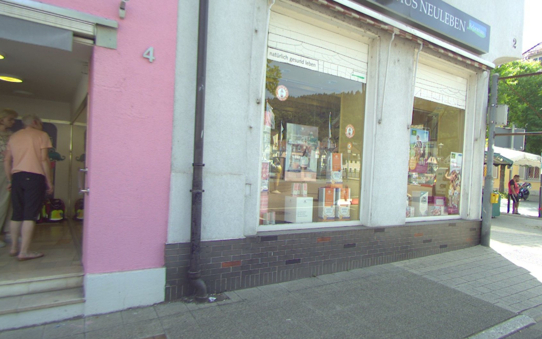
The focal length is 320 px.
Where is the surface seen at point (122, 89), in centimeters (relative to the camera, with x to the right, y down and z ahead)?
(-148, -77, 320)

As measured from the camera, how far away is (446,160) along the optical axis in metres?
6.78

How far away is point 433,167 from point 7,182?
24.4 ft

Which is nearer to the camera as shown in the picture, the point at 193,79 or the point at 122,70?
the point at 122,70

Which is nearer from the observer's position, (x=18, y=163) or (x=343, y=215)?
(x=18, y=163)

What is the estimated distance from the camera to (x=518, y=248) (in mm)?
6162

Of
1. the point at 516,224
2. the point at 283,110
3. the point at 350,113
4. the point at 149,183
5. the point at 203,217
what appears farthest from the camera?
the point at 283,110

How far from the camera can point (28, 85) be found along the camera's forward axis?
575 centimetres

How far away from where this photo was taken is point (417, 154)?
21.2 feet

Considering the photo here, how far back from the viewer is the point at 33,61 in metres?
3.86

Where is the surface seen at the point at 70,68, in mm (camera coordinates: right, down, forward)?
(-2507, -1213, 4030)

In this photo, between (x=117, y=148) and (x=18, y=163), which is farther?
(x=18, y=163)

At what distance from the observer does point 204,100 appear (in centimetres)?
365

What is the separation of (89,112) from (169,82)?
2.75ft

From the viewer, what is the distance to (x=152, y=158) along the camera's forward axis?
334 centimetres

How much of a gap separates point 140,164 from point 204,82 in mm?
1127

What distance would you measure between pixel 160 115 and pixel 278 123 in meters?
10.6

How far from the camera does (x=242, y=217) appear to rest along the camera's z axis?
12.7ft

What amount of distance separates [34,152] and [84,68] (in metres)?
1.23

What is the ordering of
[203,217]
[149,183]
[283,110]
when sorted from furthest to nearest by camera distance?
[283,110] > [203,217] > [149,183]

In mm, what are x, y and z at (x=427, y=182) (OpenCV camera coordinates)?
(3470, 285, 6971)

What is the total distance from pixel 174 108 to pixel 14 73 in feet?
8.71

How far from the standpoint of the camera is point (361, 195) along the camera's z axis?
16.7 ft
